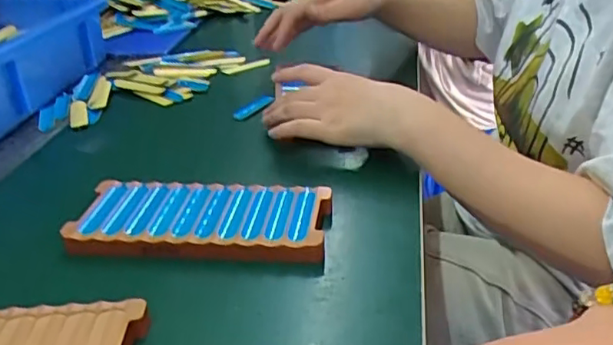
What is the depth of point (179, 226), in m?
0.404
